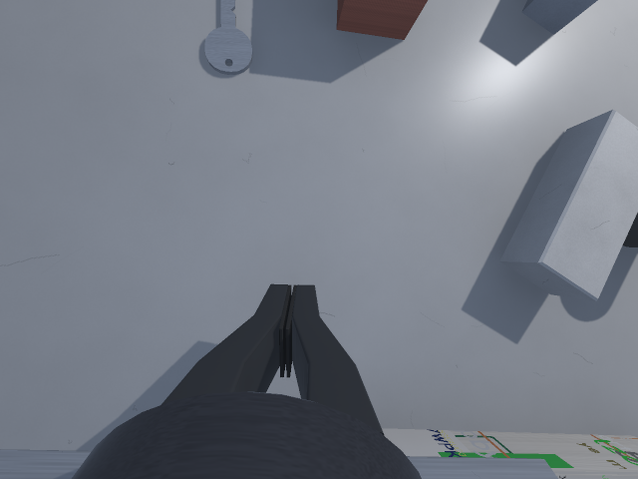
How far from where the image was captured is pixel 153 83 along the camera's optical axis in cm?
14.7

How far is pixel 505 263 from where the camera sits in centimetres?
16.7

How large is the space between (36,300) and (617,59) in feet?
1.175

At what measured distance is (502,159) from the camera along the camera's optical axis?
0.174 metres

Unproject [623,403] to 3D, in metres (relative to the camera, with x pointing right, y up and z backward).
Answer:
(0.184, -0.099, -0.177)

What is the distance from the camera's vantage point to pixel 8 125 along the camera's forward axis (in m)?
0.137

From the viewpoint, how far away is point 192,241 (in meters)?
0.146

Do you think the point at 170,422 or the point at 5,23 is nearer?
the point at 170,422

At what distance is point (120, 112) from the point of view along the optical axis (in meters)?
0.144

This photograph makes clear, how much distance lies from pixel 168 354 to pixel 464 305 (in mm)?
158

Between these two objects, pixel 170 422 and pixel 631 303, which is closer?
pixel 170 422

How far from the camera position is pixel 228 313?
0.147 metres

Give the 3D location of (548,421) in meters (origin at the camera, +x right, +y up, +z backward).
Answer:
(0.133, -0.105, -0.170)

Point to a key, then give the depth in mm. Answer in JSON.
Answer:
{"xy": [228, 44], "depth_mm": 151}

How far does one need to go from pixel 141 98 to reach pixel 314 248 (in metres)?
0.115

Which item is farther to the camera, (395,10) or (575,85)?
(575,85)

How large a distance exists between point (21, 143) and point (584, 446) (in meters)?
0.326

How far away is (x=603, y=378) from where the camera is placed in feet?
0.578
